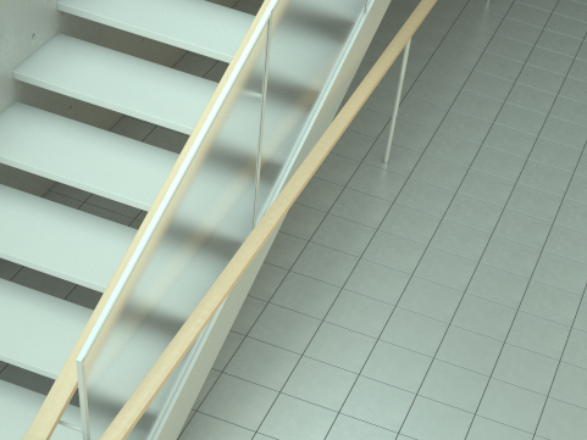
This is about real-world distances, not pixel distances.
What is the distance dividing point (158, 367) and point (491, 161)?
3.89 meters

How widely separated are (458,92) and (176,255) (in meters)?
4.28

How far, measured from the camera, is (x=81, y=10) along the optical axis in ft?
20.5

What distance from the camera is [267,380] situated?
5.43 m

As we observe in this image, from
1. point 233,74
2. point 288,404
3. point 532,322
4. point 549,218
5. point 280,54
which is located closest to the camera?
point 233,74

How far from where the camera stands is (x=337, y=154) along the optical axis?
7.30 metres

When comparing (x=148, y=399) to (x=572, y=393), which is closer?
(x=148, y=399)

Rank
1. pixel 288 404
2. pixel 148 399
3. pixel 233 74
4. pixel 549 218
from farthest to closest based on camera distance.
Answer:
pixel 549 218 → pixel 288 404 → pixel 233 74 → pixel 148 399

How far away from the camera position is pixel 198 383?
4.98m

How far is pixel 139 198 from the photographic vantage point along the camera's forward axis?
547 centimetres

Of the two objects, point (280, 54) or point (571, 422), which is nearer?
point (280, 54)

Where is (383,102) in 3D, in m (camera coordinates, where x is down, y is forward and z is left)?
(-0.75, 7.91, -0.63)

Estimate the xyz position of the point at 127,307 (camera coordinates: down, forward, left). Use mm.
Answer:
(311, 3984, 613)

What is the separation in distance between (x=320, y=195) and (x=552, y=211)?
1494 mm

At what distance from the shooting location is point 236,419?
5169 millimetres

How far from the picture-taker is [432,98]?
805 cm

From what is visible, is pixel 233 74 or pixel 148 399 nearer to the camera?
pixel 148 399

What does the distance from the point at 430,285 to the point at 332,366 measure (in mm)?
967

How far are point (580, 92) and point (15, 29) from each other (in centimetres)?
427

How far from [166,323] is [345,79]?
7.12ft

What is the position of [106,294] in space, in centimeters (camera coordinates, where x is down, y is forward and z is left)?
(28, 417, 72)

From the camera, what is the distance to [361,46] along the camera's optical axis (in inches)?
246

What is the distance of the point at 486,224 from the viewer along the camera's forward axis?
22.4 feet
